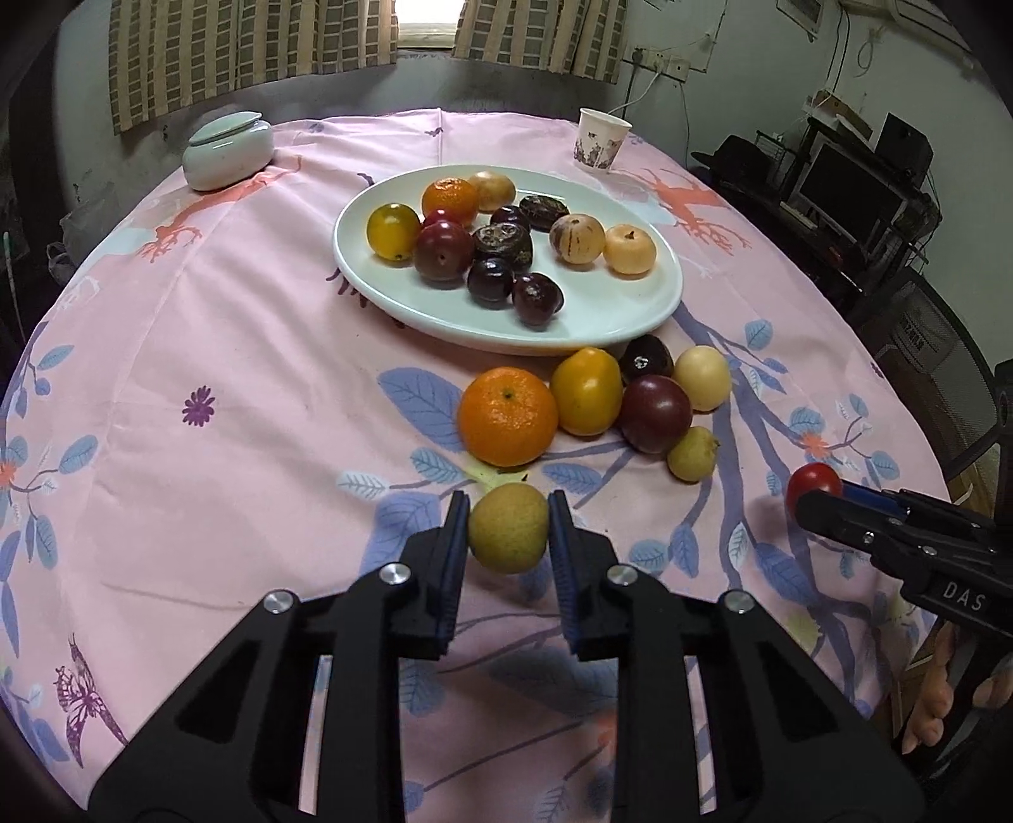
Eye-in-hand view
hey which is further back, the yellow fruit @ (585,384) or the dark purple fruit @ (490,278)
It's the dark purple fruit.

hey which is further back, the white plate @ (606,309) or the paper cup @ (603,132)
It's the paper cup.

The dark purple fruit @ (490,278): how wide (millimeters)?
Approximately 27 millimeters.

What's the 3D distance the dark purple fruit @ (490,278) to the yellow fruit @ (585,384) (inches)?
I'd say 3.6 inches.

